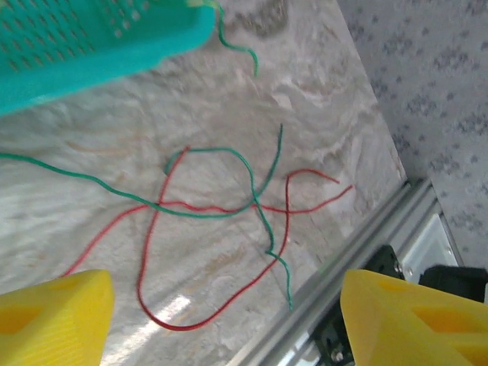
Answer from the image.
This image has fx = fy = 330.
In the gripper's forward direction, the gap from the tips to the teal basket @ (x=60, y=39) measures 21.4 centimeters.
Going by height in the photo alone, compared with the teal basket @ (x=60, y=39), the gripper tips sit lower.
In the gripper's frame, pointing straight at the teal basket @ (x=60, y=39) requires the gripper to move up.
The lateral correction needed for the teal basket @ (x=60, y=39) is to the left.
